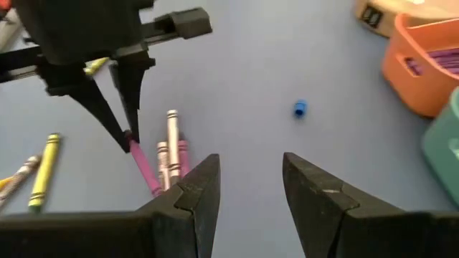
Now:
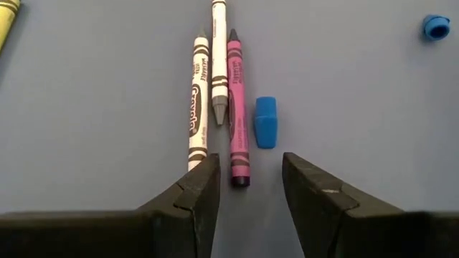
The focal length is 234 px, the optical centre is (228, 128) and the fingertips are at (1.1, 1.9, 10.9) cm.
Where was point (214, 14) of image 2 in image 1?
[169, 125]
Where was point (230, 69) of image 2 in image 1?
[181, 158]
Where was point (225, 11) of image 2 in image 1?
[177, 122]
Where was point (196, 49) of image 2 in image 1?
[159, 149]
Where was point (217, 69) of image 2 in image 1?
[172, 159]
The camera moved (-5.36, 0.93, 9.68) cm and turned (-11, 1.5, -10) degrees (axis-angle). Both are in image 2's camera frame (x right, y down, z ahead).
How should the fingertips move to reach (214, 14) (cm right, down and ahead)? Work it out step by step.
Same point in image 1: (169, 125)
Lens distortion: small
Without the rotation = (169, 125) rotated by (11, -1.5, 10) degrees = (166, 68)
Disparity in y = 68 - 14 = 54 px
Pixels from centre = 68 - 128 = -60 px
Depth = (focal length * move down - pixels from centre * move ahead) / disparity = (234 * 0.93 - (-60) * 9.68) / 54 = (217.62 - (-580.8)) / 54 = 798.42 / 54 = 14.8 cm
Right of the camera = (x - centre x) * depth / focal length = (214 - 228) * 14.8 / 234 = -0.9 cm
Down from the camera = (y - centre y) * depth / focal length = (14 - 128) * 14.8 / 234 = -7.2 cm
Offset = (right, down, depth) - fingertips = (-0.9, -7.2, 14.8) - (1.1, 1.9, 10.9) = (-2.0, -9.1, 3.9) cm
Between the fingers? no
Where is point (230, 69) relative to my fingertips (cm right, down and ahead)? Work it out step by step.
Same point in image 1: (181, 158)
Lens distortion: small
Without the rotation = (181, 158) rotated by (11, -1.5, 10) degrees = (174, 104)
Disparity in x = 174 - 230 = -56 px
Pixels from centre = 174 - 228 = -54 px
Depth = (focal length * move right - pixels from centre * move ahead) / disparity = (234 * (-5.36) - (-54) * 9.68) / (-56) = (-1254.24 - (-522.72)) / (-56) = -731.52 / (-56) = 13.1 cm
Right of the camera = (x - centre x) * depth / focal length = (230 - 228) * 13.1 / 234 = 0.1 cm
Down from the camera = (y - centre y) * depth / focal length = (69 - 128) * 13.1 / 234 = -3.3 cm
Offset = (right, down, depth) - fingertips = (0.1, -3.3, 13.1) - (1.1, 1.9, 10.9) = (-1.0, -5.2, 2.2) cm
Between the fingers? no
